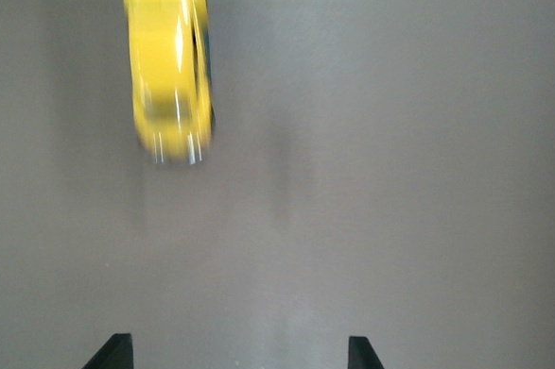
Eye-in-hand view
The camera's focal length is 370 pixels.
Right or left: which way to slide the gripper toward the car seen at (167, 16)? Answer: left
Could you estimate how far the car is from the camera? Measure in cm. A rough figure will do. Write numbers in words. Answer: sixteen centimetres
